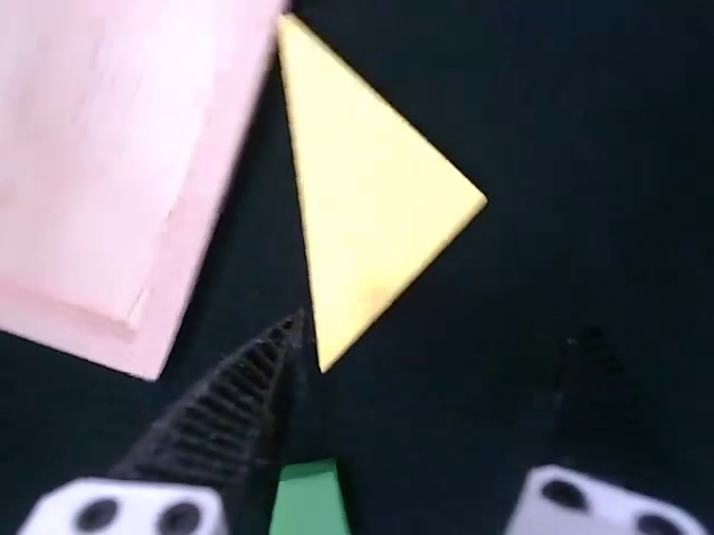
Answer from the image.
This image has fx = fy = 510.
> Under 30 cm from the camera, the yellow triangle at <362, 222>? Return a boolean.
True
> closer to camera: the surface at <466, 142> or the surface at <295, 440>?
The surface at <466, 142>
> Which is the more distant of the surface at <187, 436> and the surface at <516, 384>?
The surface at <516, 384>
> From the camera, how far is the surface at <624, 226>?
15.1 cm
